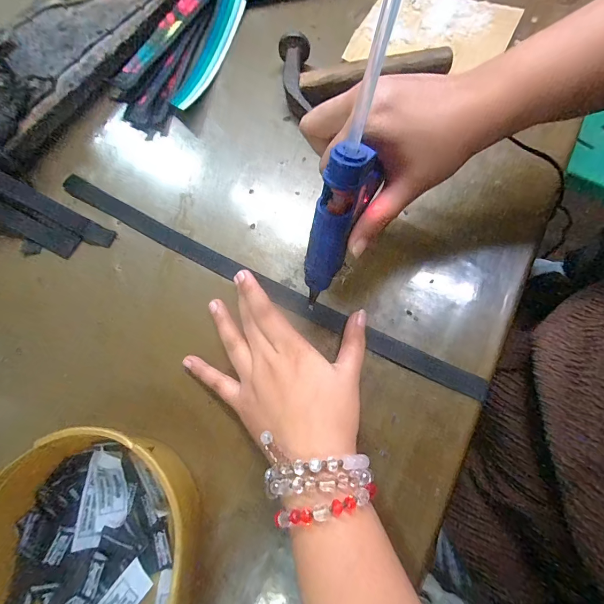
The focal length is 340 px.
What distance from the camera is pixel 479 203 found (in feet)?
1.064

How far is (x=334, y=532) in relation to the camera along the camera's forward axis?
188 millimetres

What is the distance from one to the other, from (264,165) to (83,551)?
33.7 centimetres

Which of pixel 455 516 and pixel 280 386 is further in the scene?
pixel 455 516

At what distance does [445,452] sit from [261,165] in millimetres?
300

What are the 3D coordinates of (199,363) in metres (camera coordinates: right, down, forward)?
(-0.080, 0.048, 0.268)

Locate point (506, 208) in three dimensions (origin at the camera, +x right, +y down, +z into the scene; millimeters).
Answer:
(191, -88, 321)

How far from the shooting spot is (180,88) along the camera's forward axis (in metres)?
0.381

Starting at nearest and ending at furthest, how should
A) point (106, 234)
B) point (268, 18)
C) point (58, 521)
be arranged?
1. point (58, 521)
2. point (106, 234)
3. point (268, 18)

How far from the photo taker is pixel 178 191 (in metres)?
0.340

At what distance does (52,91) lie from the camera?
34.9 cm

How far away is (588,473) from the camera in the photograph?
0.218 meters

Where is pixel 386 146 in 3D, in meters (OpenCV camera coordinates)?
(0.049, -0.091, 0.201)

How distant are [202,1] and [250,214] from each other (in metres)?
0.301

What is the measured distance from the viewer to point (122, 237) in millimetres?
322

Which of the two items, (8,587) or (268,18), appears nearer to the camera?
(8,587)

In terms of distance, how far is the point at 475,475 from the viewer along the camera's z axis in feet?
1.053

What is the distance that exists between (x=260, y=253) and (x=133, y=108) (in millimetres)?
219

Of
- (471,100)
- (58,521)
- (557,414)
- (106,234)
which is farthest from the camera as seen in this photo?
(106,234)

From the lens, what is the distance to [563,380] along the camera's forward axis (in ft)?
0.855

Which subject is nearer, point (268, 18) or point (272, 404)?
point (272, 404)

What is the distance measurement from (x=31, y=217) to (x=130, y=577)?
1.017ft

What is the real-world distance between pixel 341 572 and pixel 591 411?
0.192 meters
